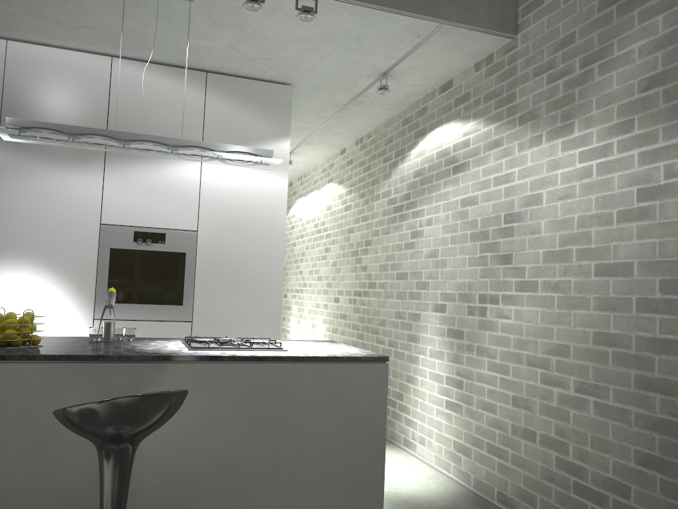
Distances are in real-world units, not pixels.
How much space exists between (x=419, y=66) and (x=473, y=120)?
588 mm

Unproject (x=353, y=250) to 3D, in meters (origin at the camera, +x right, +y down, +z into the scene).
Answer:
(0.16, -0.04, 6.40)

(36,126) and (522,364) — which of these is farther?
(522,364)

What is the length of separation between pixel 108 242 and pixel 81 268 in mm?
263

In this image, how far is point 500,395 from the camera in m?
3.73

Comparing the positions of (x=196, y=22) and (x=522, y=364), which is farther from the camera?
(x=196, y=22)

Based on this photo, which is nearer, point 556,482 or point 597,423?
point 597,423

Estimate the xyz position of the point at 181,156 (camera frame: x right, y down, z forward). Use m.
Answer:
(-0.91, -0.57, 3.39)

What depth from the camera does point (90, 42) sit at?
4.21 meters

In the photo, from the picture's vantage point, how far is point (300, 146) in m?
6.97

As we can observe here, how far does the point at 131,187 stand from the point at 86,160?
0.37 m

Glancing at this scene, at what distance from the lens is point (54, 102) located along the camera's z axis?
426cm

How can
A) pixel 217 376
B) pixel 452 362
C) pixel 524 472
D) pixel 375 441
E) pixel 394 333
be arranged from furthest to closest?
pixel 394 333 → pixel 452 362 → pixel 524 472 → pixel 375 441 → pixel 217 376

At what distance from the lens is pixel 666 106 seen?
2683mm

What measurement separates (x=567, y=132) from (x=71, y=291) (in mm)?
3480

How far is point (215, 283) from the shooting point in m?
4.58

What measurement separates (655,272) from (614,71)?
3.49ft

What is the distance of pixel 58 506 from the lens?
2448mm

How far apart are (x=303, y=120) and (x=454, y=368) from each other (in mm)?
2970

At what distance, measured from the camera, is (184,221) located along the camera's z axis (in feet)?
14.8

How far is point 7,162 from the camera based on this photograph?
4139 millimetres

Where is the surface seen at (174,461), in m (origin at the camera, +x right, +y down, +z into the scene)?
(-0.73, 0.92, 2.61)

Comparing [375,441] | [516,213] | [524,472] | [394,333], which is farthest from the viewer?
[394,333]
